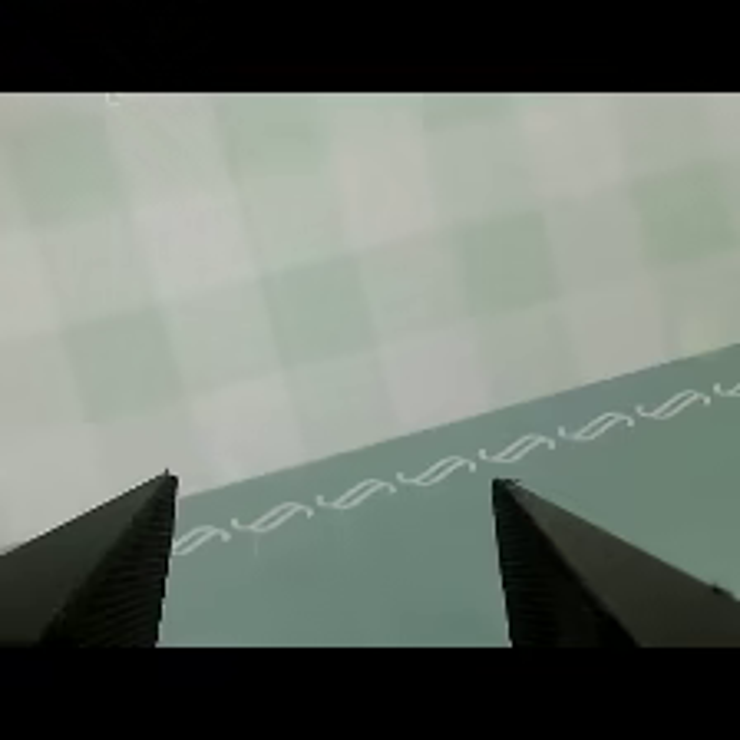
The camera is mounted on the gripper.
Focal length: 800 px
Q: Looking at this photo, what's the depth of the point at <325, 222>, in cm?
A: 31.5
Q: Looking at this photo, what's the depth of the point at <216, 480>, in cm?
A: 31.9
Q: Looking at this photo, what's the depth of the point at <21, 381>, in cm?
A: 31.0
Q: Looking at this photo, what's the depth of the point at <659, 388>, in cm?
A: 33.4
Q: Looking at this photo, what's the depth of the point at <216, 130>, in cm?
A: 30.8
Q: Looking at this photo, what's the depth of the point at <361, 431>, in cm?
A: 32.3
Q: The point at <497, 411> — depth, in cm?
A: 32.8
